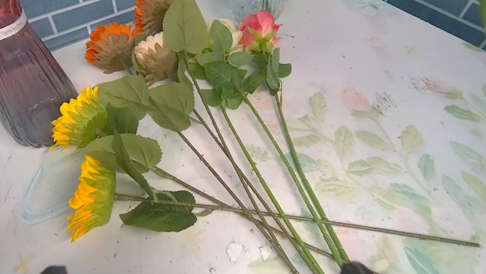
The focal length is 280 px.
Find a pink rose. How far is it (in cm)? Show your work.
Location: (258, 26)
Opposite edges: (259, 12), (259, 50)
Apparent size = 50 - 12 = 38 px
True size ~ 6.6 cm
Depth = focal length * true size / apparent size = 280 * 6.6 / 38 = 48.6 cm
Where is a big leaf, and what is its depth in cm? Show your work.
Location: (184, 25)
Opposite edges: (163, 20), (204, 20)
Apparent size = 204 - 163 = 41 px
True size ~ 5.9 cm
Depth = focal length * true size / apparent size = 280 * 5.9 / 41 = 40.3 cm
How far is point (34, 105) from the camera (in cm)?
35.2
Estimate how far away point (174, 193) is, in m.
0.347
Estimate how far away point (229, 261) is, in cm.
31.1
